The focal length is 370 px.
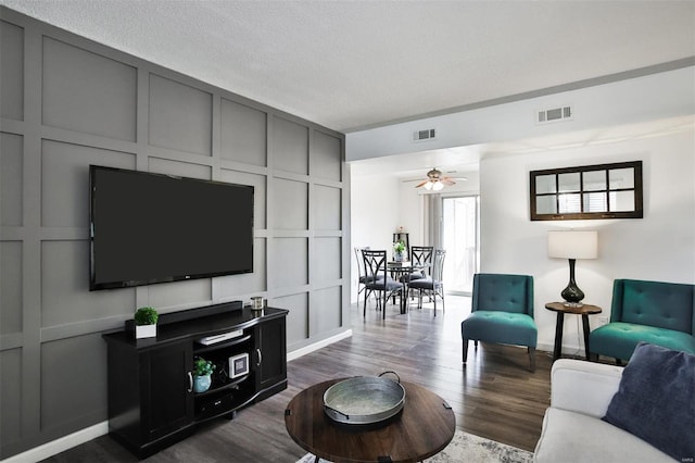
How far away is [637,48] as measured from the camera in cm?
276

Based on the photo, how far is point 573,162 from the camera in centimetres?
405

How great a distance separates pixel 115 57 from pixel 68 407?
242 cm

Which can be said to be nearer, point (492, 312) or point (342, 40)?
point (342, 40)

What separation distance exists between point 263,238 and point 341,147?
5.89ft

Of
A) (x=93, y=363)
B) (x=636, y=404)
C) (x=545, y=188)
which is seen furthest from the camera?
(x=545, y=188)

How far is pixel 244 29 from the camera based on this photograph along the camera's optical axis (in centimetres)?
247

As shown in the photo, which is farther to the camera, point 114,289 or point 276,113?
point 276,113

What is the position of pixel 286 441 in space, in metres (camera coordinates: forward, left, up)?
(2.45, 0.41, -1.40)

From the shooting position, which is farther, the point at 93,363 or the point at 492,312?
the point at 492,312

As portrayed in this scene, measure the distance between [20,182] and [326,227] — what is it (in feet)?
9.68

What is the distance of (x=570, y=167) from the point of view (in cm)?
406

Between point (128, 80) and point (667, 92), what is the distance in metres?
4.26

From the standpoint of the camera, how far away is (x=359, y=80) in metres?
3.30

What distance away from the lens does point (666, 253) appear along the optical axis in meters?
3.59

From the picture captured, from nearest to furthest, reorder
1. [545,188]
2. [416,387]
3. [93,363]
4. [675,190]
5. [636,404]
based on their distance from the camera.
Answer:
[636,404] < [416,387] < [93,363] < [675,190] < [545,188]

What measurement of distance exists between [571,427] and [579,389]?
0.83ft

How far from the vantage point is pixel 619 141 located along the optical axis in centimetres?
376

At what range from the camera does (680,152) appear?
352cm

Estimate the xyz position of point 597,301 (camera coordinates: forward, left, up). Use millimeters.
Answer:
(3951, -2683, -751)

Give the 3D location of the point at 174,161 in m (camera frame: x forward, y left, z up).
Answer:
(3.03, 1.42, 0.57)

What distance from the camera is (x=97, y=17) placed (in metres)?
2.31

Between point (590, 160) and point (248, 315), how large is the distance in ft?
12.6
